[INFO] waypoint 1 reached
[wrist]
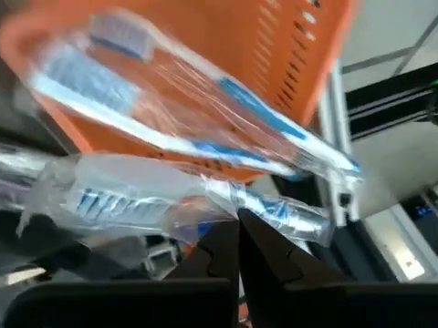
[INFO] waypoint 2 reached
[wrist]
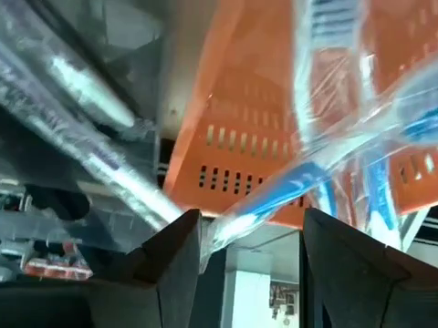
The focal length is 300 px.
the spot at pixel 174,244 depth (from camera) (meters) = 0.08
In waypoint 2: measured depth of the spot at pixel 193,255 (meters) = 0.09
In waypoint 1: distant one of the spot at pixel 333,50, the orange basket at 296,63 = orange basket at 296,63
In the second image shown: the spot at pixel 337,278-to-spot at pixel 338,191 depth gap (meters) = 0.05
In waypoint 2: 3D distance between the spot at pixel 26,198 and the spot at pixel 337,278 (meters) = 0.18
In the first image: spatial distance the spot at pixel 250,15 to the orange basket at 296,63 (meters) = 0.04
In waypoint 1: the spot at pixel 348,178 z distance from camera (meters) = 0.20
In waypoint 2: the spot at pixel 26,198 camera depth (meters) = 0.18
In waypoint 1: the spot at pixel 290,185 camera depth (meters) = 0.23
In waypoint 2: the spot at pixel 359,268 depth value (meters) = 0.07
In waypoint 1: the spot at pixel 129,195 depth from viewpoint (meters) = 0.10
